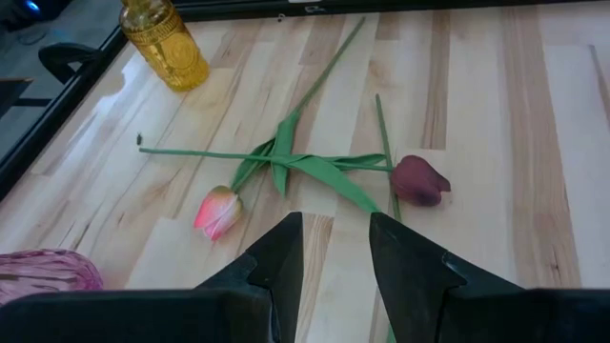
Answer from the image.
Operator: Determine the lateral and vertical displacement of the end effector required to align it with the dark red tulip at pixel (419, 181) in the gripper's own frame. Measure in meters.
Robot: To line the gripper up with the dark red tulip at pixel (419, 181) in its own frame, it should move 0.077 m to the right and 0.032 m down.
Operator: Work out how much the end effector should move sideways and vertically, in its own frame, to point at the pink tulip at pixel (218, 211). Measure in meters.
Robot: The sideways and vertical offset from the gripper's axis to the pink tulip at pixel (218, 211) is 0.087 m to the left and 0.065 m down.
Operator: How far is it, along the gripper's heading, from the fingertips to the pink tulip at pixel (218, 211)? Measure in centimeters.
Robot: The pink tulip at pixel (218, 211) is 14.1 cm ahead.
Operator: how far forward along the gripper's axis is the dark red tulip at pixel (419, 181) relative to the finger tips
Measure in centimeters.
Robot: Something like 13.0 cm.
